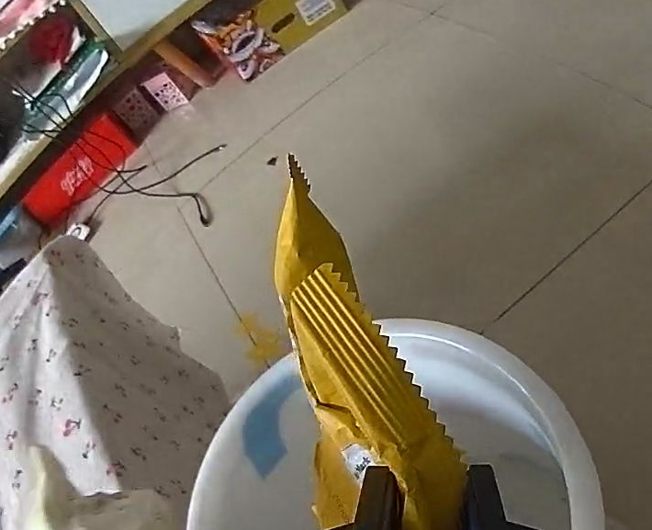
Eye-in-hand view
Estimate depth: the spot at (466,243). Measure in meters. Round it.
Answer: 0.65 m or so.
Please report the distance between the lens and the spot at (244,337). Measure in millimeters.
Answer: The depth is 736 mm.
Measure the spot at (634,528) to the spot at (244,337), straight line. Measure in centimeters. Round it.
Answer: Roughly 52 cm in a straight line.
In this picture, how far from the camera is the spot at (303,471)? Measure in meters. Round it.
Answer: Approximately 0.30 m.
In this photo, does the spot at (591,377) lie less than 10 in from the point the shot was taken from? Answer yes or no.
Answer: No
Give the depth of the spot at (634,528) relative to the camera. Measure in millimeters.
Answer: Estimated at 392 mm.
